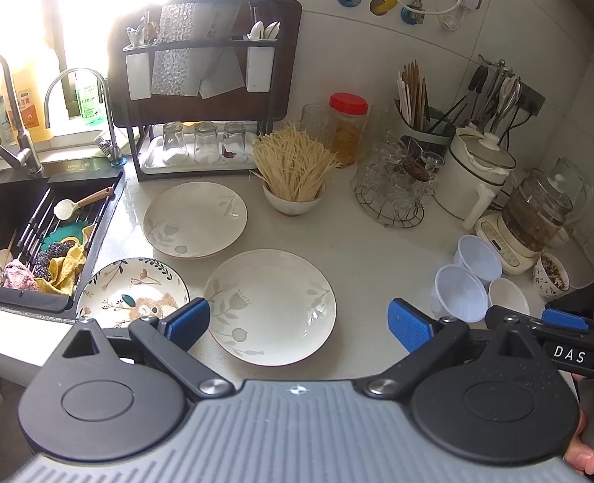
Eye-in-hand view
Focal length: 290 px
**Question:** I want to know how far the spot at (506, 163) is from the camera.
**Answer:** Somewhere near 50.9 cm.

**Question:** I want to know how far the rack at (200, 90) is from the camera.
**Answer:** Somewhere near 46.6 cm.

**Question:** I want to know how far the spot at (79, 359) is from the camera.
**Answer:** Somewhere near 5.8 cm.

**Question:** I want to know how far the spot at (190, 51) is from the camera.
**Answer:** Somewhere near 38.8 cm.

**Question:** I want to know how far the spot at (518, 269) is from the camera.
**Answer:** Somewhere near 50.9 cm.

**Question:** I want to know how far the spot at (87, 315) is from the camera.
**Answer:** Somewhere near 33.1 cm.

